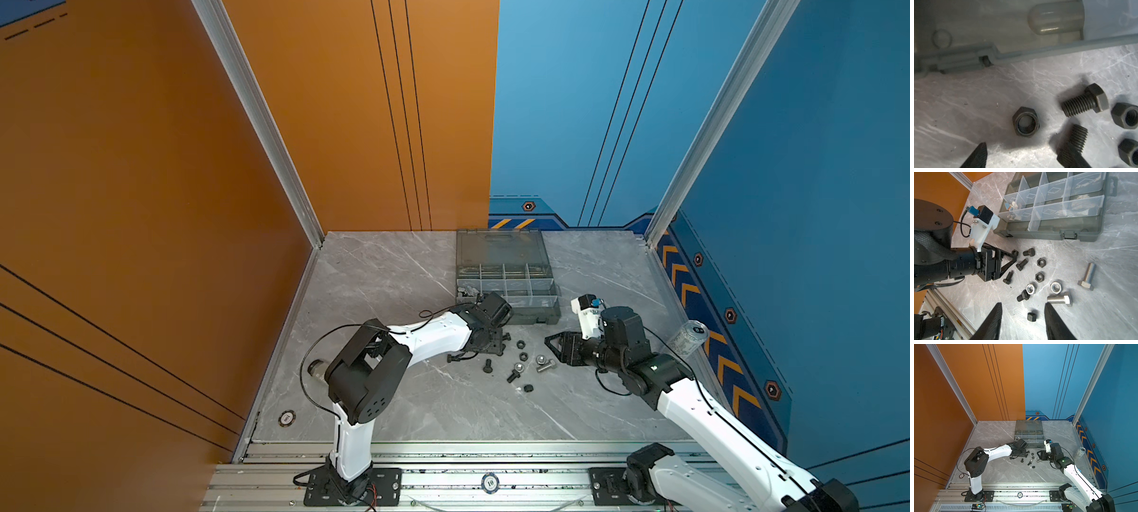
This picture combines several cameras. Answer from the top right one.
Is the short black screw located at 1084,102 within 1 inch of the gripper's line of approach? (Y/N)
N
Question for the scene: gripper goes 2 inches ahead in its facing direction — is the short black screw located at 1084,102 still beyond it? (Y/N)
N
